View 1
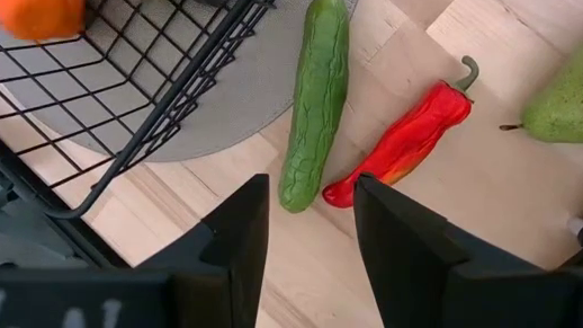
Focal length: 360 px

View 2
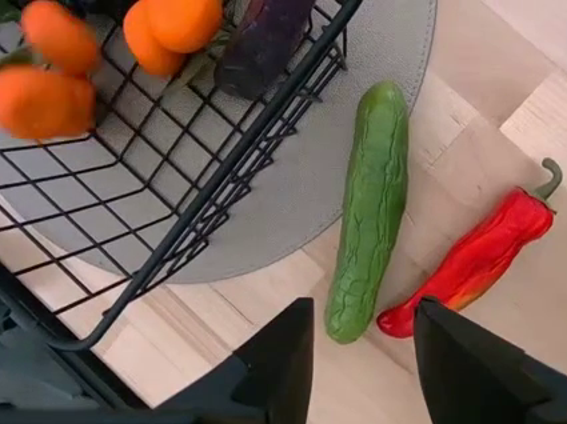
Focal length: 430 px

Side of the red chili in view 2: right.
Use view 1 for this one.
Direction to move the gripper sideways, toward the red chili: right.
